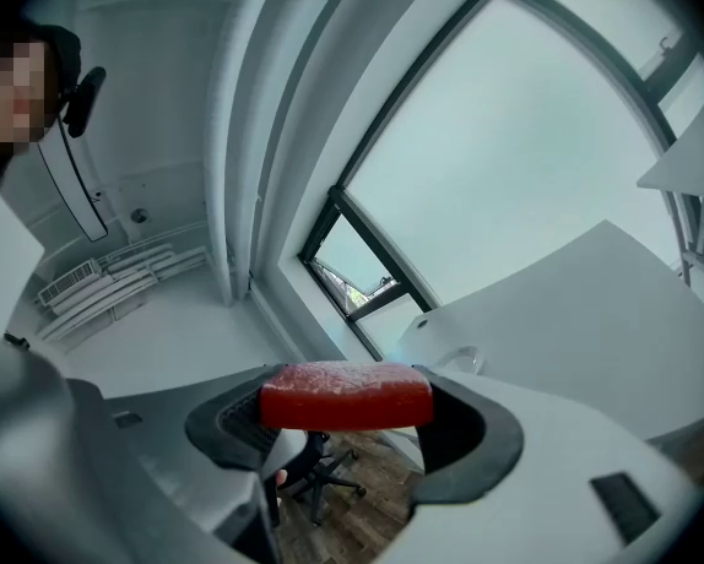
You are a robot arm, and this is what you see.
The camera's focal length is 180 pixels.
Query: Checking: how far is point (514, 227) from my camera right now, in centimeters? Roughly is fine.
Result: 73 cm
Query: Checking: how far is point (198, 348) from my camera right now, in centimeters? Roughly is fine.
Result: 189 cm
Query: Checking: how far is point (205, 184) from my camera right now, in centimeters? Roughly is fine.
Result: 78 cm
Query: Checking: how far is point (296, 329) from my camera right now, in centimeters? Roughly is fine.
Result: 223 cm
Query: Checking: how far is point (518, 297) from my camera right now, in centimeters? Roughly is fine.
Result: 44 cm
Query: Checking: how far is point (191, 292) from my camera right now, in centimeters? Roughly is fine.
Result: 207 cm
